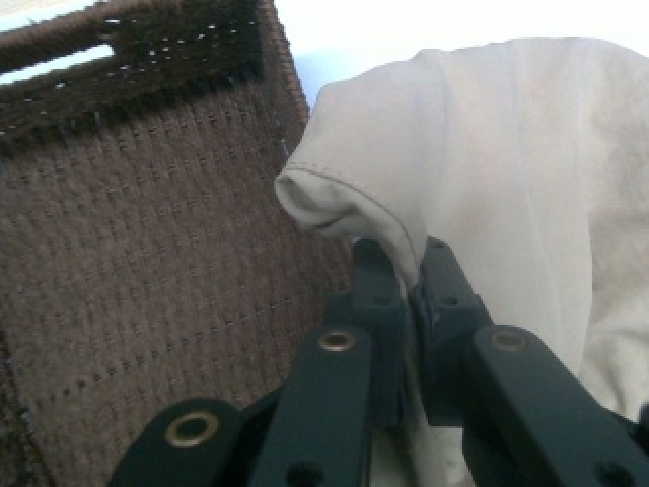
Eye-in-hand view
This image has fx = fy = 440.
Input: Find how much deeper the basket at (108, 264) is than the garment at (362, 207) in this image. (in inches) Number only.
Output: 9.7
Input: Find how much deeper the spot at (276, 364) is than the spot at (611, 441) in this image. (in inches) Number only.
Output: 11.8
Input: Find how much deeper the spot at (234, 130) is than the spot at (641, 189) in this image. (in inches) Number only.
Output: 6.8
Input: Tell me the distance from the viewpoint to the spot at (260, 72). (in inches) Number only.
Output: 13.5
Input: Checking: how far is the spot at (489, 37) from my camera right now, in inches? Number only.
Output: 14.4
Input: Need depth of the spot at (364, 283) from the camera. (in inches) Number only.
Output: 3.5
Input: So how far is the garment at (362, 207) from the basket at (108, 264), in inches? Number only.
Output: 11.8
